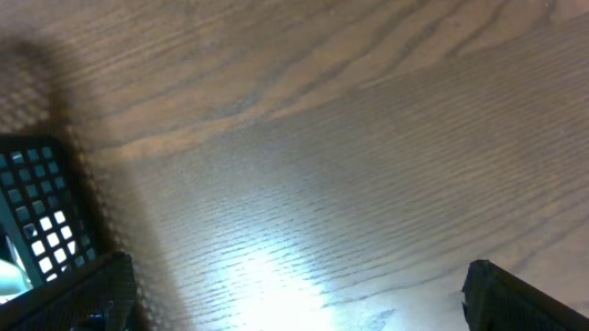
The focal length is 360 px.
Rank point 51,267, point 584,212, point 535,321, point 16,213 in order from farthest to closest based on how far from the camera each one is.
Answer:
point 584,212 → point 51,267 → point 16,213 → point 535,321

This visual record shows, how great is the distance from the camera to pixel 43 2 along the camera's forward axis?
276mm

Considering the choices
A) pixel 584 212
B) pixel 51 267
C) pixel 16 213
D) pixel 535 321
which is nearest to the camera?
pixel 535 321

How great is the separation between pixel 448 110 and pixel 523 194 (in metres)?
0.089

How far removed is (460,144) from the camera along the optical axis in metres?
0.274

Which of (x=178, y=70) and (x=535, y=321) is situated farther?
(x=178, y=70)

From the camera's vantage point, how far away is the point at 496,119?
10.59 inches

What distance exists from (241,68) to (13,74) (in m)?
0.187

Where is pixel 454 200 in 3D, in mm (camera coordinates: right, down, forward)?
(125, 27, 282)

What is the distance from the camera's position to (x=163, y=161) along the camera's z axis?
0.292 metres

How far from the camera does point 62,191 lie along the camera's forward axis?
27.4 cm

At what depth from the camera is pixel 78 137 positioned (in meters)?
0.293

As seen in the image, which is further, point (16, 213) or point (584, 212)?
point (584, 212)

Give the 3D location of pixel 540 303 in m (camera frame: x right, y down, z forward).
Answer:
(0.048, 0.027, 0.070)

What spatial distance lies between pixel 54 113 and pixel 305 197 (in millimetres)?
215

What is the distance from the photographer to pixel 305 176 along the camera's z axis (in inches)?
11.28

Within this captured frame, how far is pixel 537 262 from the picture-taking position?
28.6cm

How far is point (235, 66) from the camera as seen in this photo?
275 mm

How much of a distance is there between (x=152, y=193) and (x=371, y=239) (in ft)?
0.598

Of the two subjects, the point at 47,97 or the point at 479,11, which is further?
the point at 47,97

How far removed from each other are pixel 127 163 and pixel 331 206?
17.0 centimetres

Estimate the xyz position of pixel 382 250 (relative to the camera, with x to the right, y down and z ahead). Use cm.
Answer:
(7.1, 6.8, 29.3)

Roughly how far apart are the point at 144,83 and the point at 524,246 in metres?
0.327
